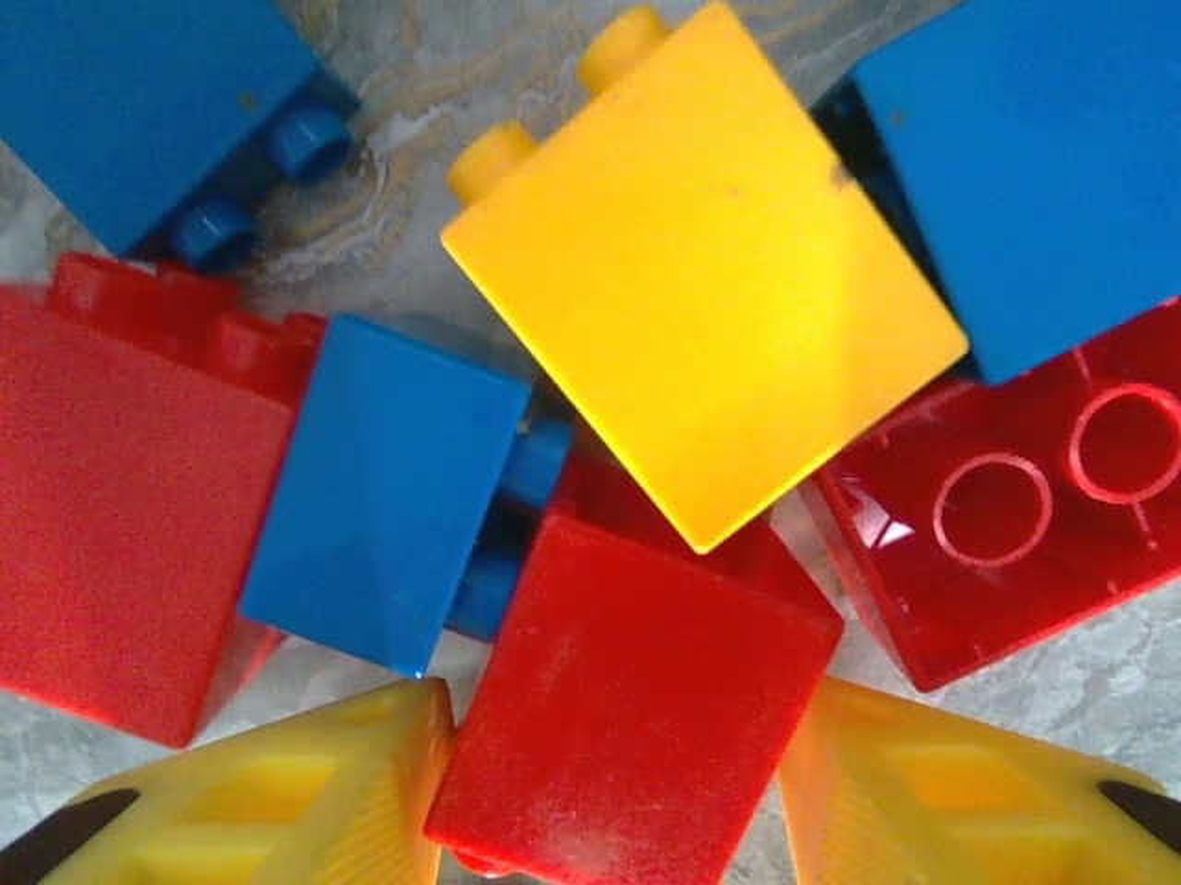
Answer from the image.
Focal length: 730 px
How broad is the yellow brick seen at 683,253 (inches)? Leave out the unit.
1.2

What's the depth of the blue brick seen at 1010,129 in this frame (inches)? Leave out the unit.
2.5

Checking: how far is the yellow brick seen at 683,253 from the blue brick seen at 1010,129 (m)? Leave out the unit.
0.030

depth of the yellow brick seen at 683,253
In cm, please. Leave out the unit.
6.4

